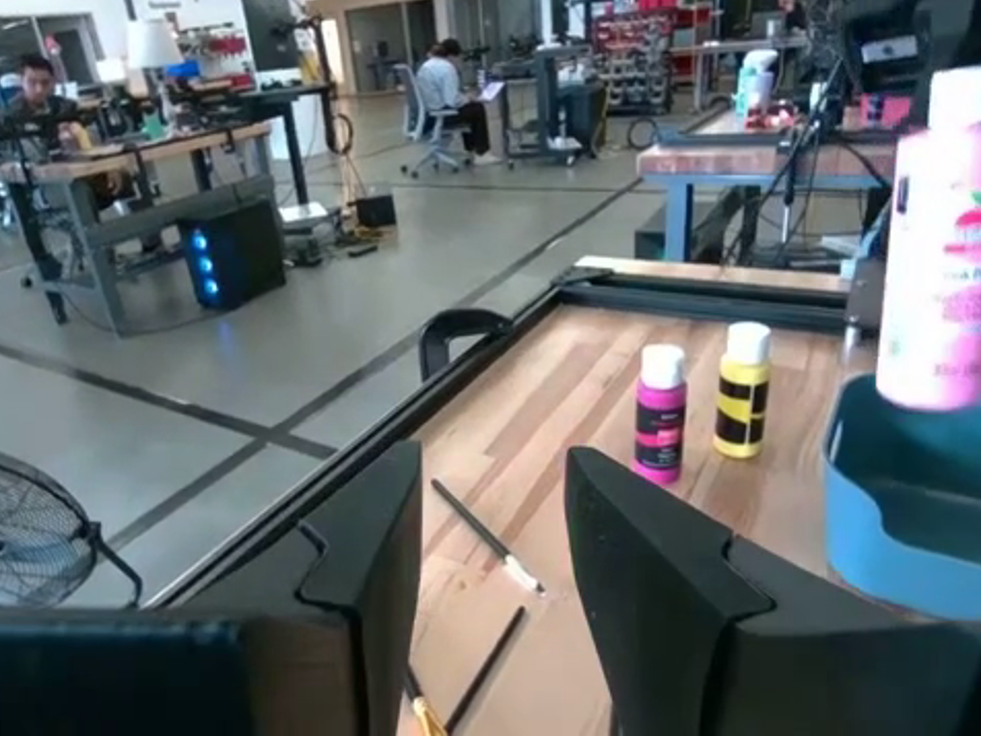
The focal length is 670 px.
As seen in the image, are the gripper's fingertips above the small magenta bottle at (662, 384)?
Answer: no
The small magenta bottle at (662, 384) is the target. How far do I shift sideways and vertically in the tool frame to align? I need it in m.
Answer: 0.142 m to the right / 0.106 m down
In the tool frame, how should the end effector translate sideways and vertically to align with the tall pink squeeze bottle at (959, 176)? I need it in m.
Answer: 0.229 m to the right / 0.036 m up
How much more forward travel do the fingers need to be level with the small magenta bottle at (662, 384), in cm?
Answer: approximately 32.2 cm
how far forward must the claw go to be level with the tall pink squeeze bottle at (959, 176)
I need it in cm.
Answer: approximately 21.8 cm
